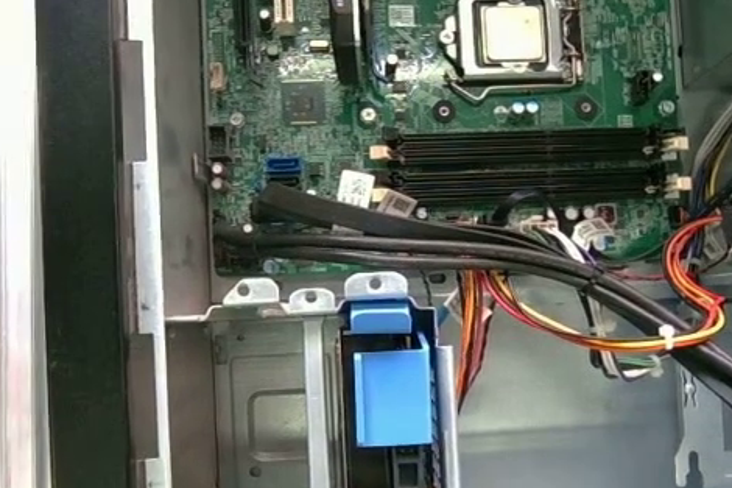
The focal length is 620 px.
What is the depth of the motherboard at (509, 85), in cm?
32.6
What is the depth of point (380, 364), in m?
0.171
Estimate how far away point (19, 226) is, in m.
0.321
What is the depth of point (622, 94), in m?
0.325
